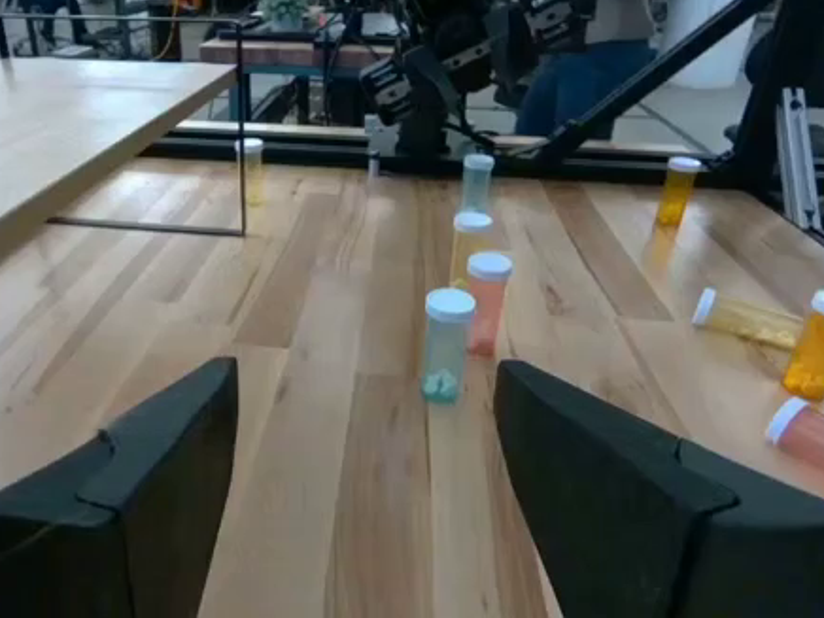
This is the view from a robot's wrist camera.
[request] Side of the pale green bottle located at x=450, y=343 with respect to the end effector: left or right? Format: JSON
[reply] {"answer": "right"}
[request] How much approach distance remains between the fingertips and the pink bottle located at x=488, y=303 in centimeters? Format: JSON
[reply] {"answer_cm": 25.6}
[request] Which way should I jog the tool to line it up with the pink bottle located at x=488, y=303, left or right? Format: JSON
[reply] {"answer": "right"}
